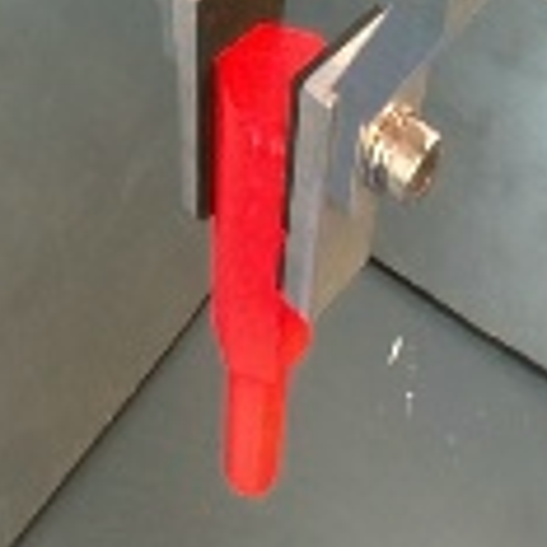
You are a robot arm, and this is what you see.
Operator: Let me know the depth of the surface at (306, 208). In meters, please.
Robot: ~0.127 m
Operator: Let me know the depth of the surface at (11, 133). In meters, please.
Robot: ~0.409 m
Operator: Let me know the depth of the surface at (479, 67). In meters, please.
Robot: ~0.477 m
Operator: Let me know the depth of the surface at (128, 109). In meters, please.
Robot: ~0.460 m
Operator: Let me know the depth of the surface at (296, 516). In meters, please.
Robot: ~0.412 m
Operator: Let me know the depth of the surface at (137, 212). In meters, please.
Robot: ~0.458 m
